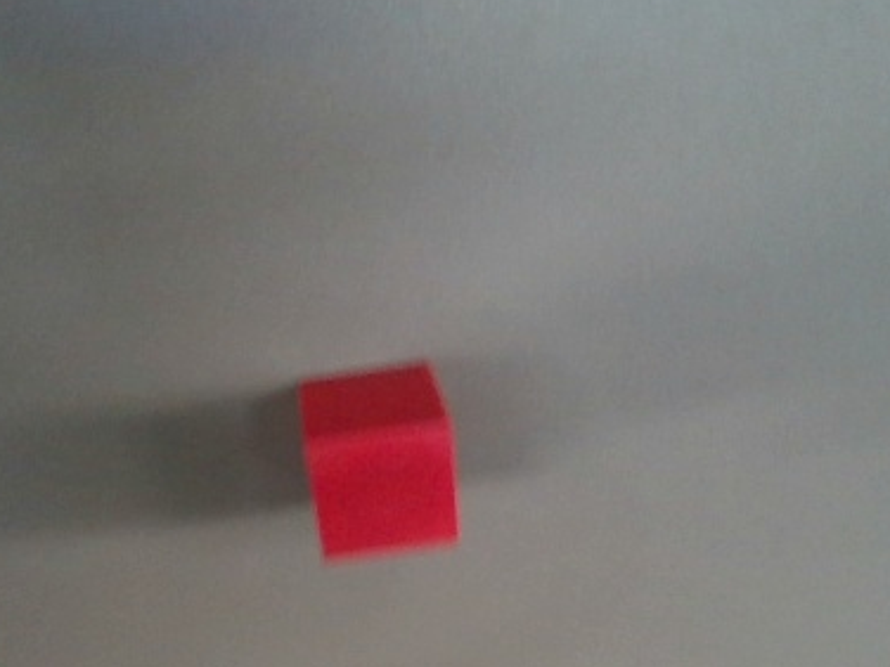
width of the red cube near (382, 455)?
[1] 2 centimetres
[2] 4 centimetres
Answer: [2]
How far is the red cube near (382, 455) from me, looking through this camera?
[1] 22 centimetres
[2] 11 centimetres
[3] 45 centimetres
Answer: [1]
